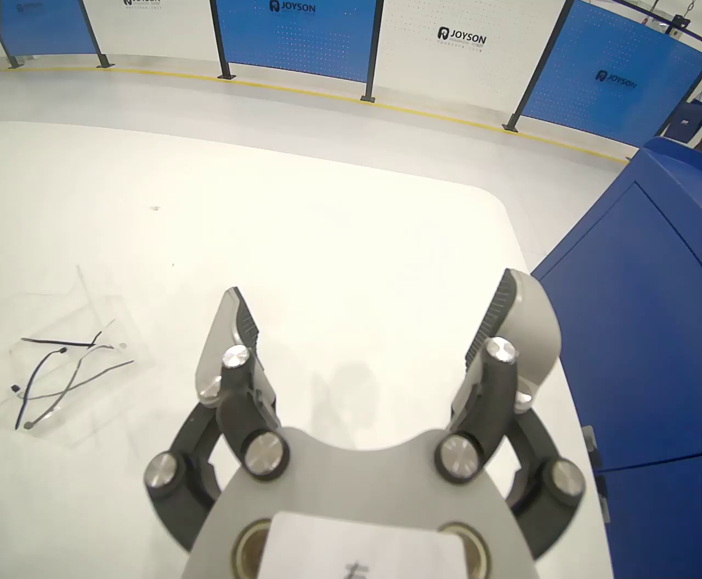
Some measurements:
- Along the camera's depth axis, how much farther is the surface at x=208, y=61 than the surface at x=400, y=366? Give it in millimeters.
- 2290 mm.
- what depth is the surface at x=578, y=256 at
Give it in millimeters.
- 356 mm.
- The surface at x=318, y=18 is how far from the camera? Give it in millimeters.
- 2200 mm.
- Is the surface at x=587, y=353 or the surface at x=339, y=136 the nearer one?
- The surface at x=587, y=353.
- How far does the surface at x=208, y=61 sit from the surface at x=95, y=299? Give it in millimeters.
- 3432 mm.
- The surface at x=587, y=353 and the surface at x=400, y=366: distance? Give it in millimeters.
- 245 mm.
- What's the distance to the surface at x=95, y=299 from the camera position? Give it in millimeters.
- 230 mm.
